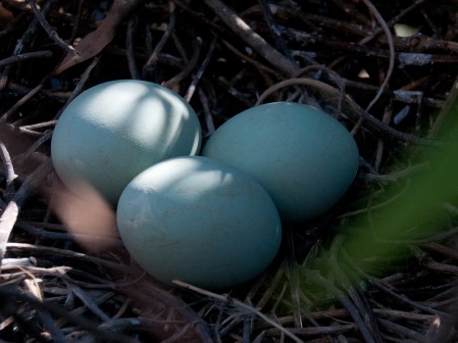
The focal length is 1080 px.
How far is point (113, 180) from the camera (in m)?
0.32
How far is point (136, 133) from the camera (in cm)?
31.7
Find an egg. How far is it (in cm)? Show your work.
Position in the image: (198, 224)
Endpoints: (118, 205), (280, 240)
Apparent size = sqrt((280 - 118)**2 + (240 - 205)**2) = 166 px
Physical size ~ 4.5 cm
Depth = focal length * physical size / apparent size = 1080 * 4.5 / 166 = 29.3 cm
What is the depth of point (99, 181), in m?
0.32
